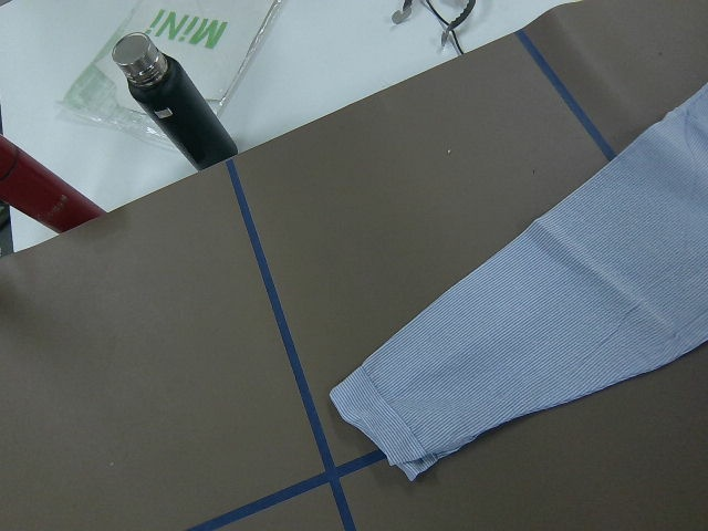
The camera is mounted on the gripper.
Identify the one closer to the camera: the spot at (643, 245) or the spot at (184, 116).
The spot at (643, 245), by the look of it.
Identify the one closer to the camera: the spot at (37, 471) or the spot at (455, 493).
The spot at (455, 493), by the look of it.
Identify the one closer to the camera: the spot at (11, 371) or the spot at (547, 385).
The spot at (547, 385), by the look of it.
Find the distance between the spot at (194, 433) and the camera.
534 millimeters or so.
